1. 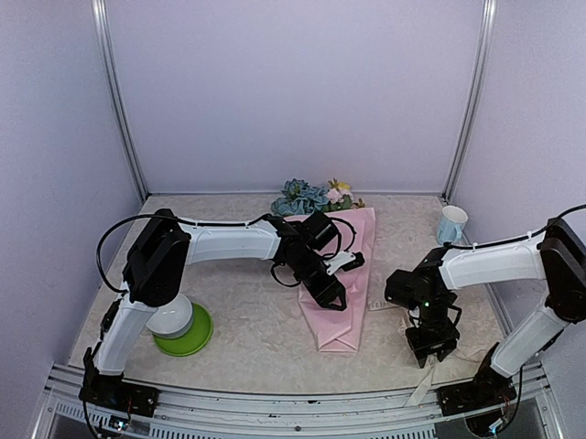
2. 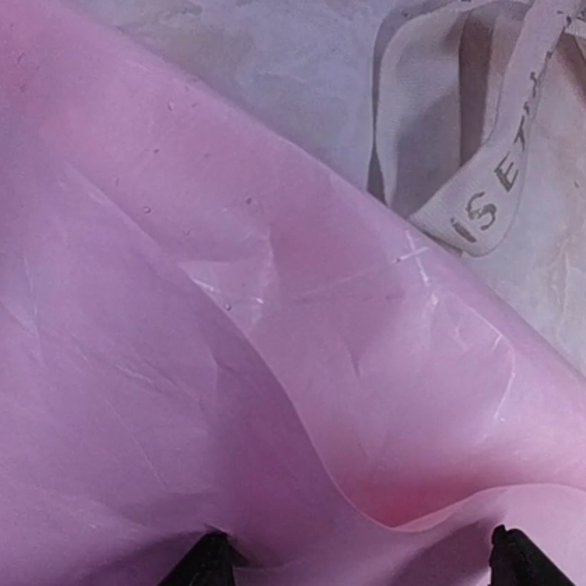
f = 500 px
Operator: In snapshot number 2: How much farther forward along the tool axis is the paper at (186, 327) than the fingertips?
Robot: The gripper's remaining advance to be level with the paper at (186, 327) is 2.1 cm.
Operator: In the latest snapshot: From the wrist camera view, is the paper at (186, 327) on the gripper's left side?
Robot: yes
